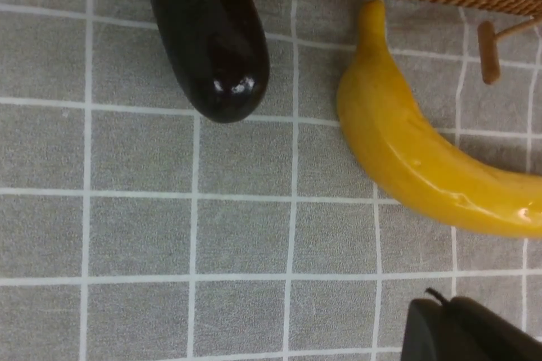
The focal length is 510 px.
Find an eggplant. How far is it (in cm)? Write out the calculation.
Position in the image: (210, 28)
Edges: (172, 67), (265, 38)
Size in pixels = √((265 - 172)² + (67 - 38)²) = 97 px
True size ≈ 4.1 cm
Depth = focal length · true size / size in pixels = 510 · 4.1 / 97 = 21.6 cm
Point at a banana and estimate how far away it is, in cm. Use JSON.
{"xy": [488, 200], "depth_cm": 24.6}
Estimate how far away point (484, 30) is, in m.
0.276
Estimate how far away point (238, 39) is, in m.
0.206
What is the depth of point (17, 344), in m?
0.222
